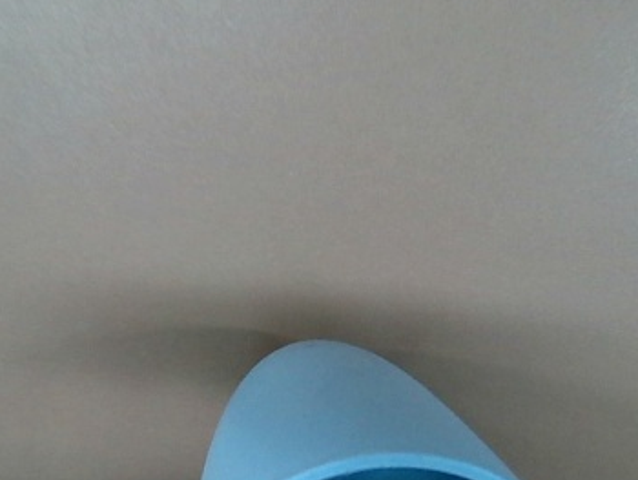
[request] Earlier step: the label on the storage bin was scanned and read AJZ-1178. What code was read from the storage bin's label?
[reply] The code was AJZ-1178.
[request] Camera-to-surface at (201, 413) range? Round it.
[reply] 9 inches
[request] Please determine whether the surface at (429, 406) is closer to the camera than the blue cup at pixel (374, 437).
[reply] Nope
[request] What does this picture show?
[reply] A smooth light blue object with a curved rim, possibly a cup, sits at the bottom of the view against a plain greyish-beige surface with soft shadows.
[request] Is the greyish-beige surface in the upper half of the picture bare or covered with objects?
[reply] It is bare.
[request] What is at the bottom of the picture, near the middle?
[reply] It is a smooth, rounded light blue object with a curved rim, which may be a cup.
